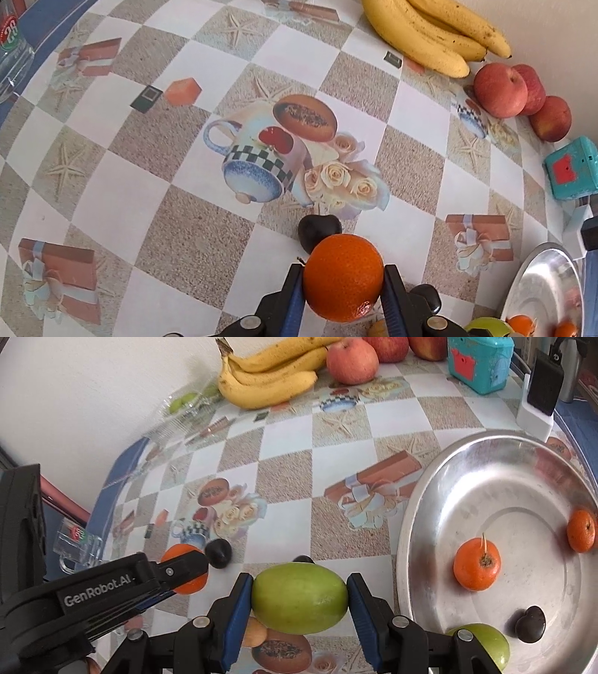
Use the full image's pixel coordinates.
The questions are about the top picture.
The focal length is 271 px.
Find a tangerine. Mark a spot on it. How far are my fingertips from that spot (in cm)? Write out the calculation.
Where the fingertips would meet: pixel (339, 270), depth ≈ 13.1 cm
Tangerine: pixel (344, 277), depth ≈ 10.4 cm
Forward = object depth - fingertip depth = 10.4 - 13.1 = -2.7 cm
Right of the fingertips ≈ 0.2 cm
Down from the fingertips ≈ -0.4 cm
Straight-line distance = √(forward² + right² + down²) = √((-2.7)² + 0.2² + (-0.4)²) = 2.7 cm
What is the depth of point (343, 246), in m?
0.112
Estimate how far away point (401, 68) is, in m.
0.261
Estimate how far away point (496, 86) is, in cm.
26.4
